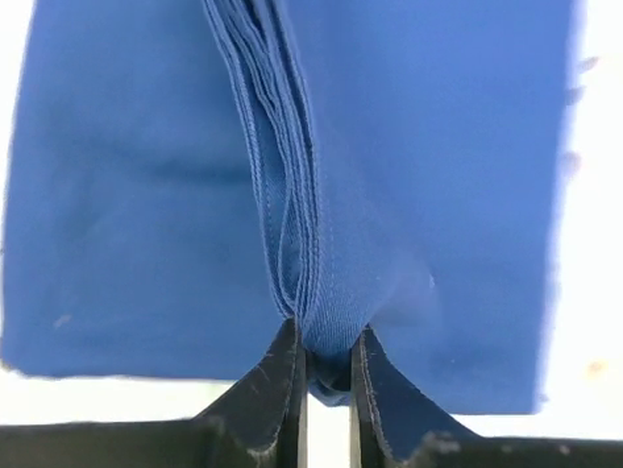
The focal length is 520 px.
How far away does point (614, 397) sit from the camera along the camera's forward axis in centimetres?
29.7

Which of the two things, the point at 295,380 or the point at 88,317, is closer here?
the point at 295,380

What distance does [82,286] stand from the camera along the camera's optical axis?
0.850ft

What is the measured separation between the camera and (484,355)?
27.0 centimetres

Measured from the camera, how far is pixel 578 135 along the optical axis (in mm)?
300

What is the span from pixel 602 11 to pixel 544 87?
0.249 ft

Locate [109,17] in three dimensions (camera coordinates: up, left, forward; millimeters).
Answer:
(103, 96, 259)

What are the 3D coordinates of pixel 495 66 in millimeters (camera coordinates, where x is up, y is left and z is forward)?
(86, -95, 268)

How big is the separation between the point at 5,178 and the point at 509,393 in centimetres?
28.1

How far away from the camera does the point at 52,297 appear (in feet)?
0.85

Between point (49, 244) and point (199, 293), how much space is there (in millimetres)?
77

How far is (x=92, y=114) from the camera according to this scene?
0.842 ft

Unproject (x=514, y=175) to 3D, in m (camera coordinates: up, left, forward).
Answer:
(0.031, -0.108, 0.273)

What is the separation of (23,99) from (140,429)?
26.8 cm

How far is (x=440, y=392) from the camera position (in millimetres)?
265

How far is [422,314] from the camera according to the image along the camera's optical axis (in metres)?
0.26

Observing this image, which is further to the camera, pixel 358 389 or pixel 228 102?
pixel 228 102

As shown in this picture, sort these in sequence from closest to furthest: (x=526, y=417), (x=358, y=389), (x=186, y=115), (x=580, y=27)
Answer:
1. (x=358, y=389)
2. (x=186, y=115)
3. (x=526, y=417)
4. (x=580, y=27)

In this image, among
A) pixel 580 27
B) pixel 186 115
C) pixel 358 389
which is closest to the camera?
pixel 358 389

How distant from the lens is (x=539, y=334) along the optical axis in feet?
0.92

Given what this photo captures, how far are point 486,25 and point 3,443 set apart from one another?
284 mm

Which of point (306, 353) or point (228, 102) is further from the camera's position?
point (228, 102)

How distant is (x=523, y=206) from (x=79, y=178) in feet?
0.74
